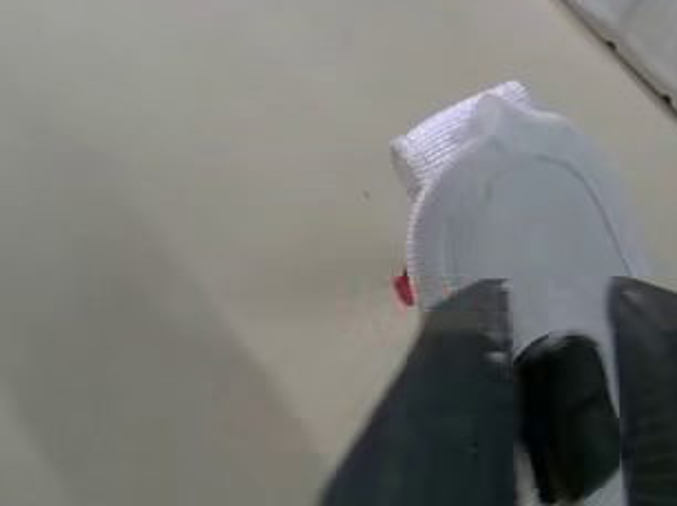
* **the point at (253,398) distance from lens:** 6.5 in
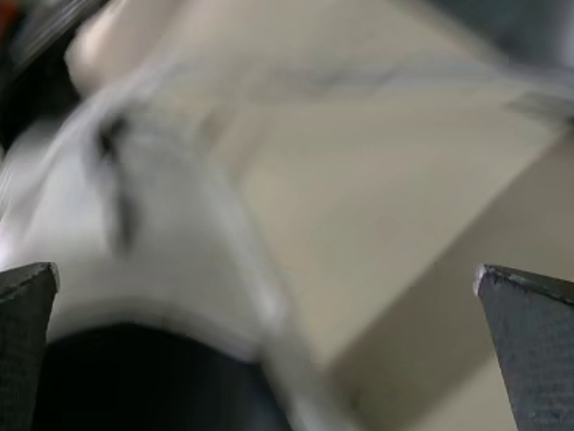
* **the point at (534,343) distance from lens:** 3.5 in
